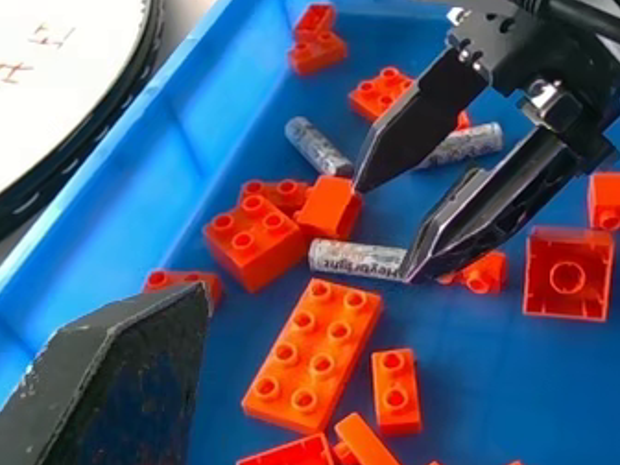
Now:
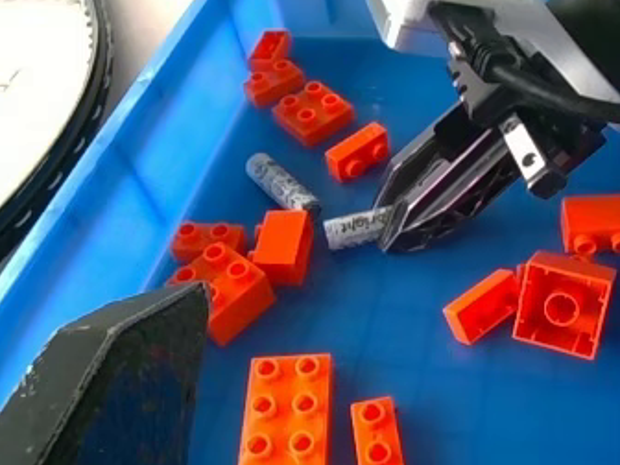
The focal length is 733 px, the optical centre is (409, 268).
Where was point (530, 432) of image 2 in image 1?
[544, 392]
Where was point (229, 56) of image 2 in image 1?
[275, 24]
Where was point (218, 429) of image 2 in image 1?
[243, 370]
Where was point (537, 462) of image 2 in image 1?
[549, 419]
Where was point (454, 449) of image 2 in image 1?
[469, 403]
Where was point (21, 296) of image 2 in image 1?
[67, 226]
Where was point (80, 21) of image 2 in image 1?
out of view
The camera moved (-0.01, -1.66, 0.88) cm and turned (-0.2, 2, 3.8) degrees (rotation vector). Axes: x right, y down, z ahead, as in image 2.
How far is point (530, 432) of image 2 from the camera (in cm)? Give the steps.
Match in image 1: (544, 392)
Lens distortion: small
With the camera's turn undone = (544, 392) rotated by (0.2, -2, -3.8) degrees = (525, 380)
Shift in y = 380 − 432 = -52 px
Pixels from centre = 380 − 268 = 112 px
Depth = (focal length × move down − pixels from centre × move ahead) ÷ shift = (733 × (-1.66) − 112 × 0.88) ÷ (-52) = (-1216.78 − 98.56) ÷ (-52) = -1315.34 ÷ (-52) = 25.3 cm
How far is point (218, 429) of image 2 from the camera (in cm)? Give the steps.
Match in image 1: (243, 370)
Lens distortion: small
With the camera's turn undone = (243, 370) rotated by (0.2, -2, -3.8) degrees = (223, 380)
Shift in y = 380 − 429 = -49 px
Pixels from centre = 380 − 268 = 112 px
Depth = (focal length × move down − pixels from centre × move ahead) ÷ shift = (733 × (-1.66) − 112 × 0.88) ÷ (-49) = (-1216.78 − 98.56) ÷ (-49) = -1315.34 ÷ (-49) = 26.8 cm
